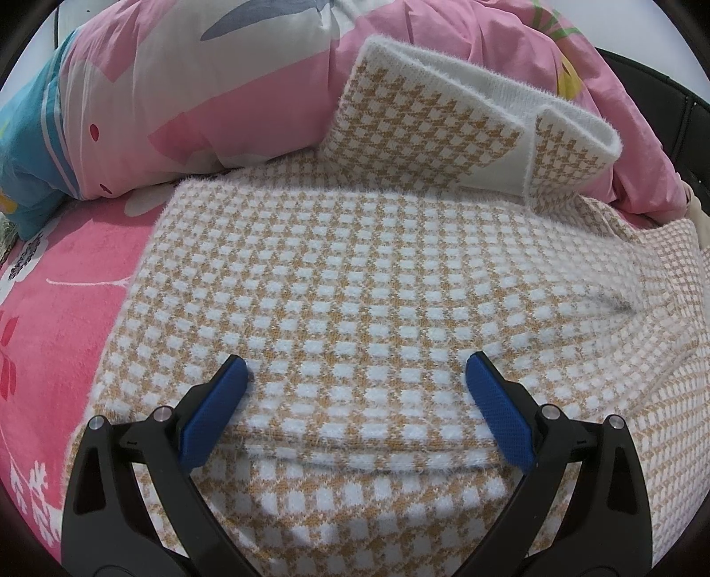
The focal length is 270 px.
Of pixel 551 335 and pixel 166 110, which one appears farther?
pixel 166 110

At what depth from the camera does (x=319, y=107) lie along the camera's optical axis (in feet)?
0.56

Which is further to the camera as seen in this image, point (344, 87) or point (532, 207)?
point (532, 207)

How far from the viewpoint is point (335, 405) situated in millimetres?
98

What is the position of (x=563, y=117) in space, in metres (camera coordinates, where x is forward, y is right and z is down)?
(0.129, 0.154, -0.123)

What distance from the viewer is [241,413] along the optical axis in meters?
0.09

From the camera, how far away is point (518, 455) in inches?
2.38

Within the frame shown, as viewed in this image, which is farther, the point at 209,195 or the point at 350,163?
the point at 350,163

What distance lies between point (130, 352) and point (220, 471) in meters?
0.07

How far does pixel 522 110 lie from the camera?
0.455ft

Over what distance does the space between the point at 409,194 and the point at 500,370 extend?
0.14m

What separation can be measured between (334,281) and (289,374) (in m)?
0.05

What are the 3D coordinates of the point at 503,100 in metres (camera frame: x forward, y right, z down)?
(0.140, 0.104, -0.129)

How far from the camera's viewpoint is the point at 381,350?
4.53 inches

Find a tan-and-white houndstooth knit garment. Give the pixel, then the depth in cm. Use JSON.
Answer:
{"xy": [377, 275], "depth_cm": 14.3}

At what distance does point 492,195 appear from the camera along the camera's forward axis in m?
0.19

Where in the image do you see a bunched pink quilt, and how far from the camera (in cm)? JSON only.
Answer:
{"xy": [187, 102], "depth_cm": 15.2}

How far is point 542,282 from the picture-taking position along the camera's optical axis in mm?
128

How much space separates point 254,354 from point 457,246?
0.420 ft
